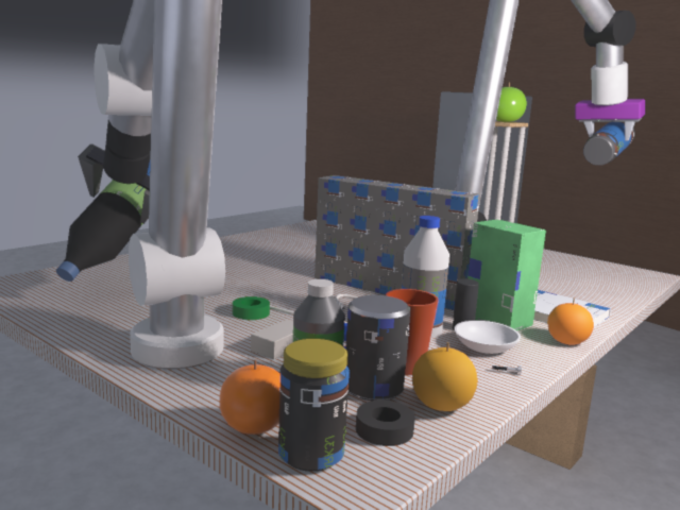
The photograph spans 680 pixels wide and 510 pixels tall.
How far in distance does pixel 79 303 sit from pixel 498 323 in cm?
66.8

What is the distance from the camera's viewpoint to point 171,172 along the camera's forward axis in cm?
71.8

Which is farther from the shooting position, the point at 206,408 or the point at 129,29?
the point at 129,29

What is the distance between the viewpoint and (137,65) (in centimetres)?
77.6

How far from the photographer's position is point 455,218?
1018 mm

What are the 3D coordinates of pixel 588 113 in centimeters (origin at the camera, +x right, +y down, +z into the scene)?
(53.5, -30.6, 132.7)

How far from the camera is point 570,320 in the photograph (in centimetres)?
89.8

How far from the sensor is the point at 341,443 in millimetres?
592

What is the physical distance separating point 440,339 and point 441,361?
0.778 feet

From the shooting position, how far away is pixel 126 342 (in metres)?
0.857

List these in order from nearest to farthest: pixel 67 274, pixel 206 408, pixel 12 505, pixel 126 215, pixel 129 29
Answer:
pixel 206 408, pixel 129 29, pixel 67 274, pixel 126 215, pixel 12 505

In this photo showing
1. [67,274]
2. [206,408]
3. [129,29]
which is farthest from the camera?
[67,274]

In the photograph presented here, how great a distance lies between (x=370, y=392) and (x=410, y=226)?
16.21 inches

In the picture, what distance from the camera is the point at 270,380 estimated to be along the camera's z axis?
2.061 ft

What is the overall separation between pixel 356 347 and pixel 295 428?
6.49 inches

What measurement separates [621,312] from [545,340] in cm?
23.2

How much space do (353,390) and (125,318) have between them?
0.412m

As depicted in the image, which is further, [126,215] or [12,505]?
[12,505]

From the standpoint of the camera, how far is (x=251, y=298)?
3.305 feet

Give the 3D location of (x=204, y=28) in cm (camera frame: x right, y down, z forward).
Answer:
(-14.5, -24.4, 66.1)

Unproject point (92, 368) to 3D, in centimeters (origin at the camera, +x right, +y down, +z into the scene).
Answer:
(-31.1, 14.3, 77.6)

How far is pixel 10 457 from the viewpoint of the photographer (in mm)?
2178
